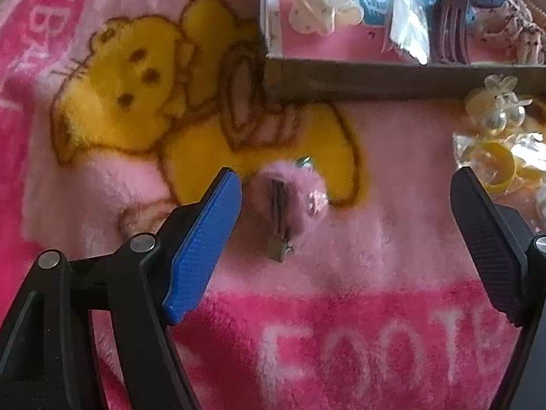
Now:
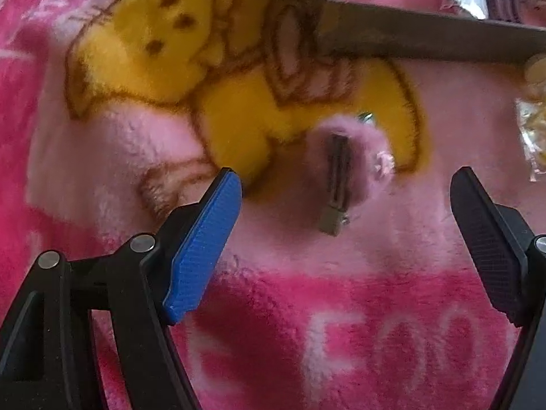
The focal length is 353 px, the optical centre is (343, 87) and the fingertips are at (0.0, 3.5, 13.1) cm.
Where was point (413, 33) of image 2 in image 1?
[351, 81]
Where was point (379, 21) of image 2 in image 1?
[317, 73]
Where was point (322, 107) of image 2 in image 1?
[269, 151]
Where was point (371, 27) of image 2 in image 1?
[311, 78]
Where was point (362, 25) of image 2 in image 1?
[302, 77]
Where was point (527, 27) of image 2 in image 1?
[462, 66]
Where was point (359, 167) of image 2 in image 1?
[294, 206]
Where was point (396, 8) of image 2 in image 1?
[333, 60]
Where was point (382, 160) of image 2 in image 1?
[314, 199]
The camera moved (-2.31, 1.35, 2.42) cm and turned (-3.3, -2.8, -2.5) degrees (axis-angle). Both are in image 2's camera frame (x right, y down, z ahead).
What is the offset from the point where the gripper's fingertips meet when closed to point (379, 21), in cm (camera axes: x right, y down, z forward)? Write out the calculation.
Same point in image 1: (317, 73)
Lens distortion: small
Corrected for the turn = (317, 73) rotated by (3.3, 2.8, 2.5) degrees = (335, 52)
Parallax in x = 335 - 379 = -44 px
Pixels from centre = 335 - 343 = -8 px
Depth = (focal length · move right - pixels from centre · move ahead) / parallax = (353 · (-2.31) - (-8) · 2.42) / (-44) = (-815.43 - (-19.36)) / (-44) = -796.07 / (-44) = 18.1 cm
Right of the camera = (x - centre x) · depth / focal length = (379 - 343) · 18.1 / 353 = 1.8 cm
Down from the camera = (y - centre y) · depth / focal length = (21 - 87) · 18.1 / 353 = -3.4 cm
Offset = (right, down, depth) - fingertips = (1.8, -3.4, 18.1) - (0.0, 3.5, 13.1) = (1.8, -6.9, 5.0) cm
Between the fingers? no
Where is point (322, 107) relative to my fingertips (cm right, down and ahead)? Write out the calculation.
Same point in image 1: (269, 151)
Lens distortion: small
Corrected for the turn = (269, 151) rotated by (3.3, 2.8, 2.5) degrees = (285, 127)
Parallax in x = 285 - 322 = -37 px
Pixels from centre = 285 - 343 = -58 px
Depth = (focal length · move right - pixels from centre · move ahead) / parallax = (353 · (-2.31) - (-58) · 2.42) / (-37) = (-815.43 - (-140.36)) / (-37) = -675.07 / (-37) = 18.2 cm
Right of the camera = (x - centre x) · depth / focal length = (322 - 343) · 18.2 / 353 = -1.1 cm
Down from the camera = (y - centre y) · depth / focal length = (107 - 87) · 18.2 / 353 = 1.0 cm
Offset = (right, down, depth) - fingertips = (-1.1, 1.0, 18.2) - (0.0, 3.5, 13.1) = (-1.1, -2.5, 5.1) cm
Between the fingers? no
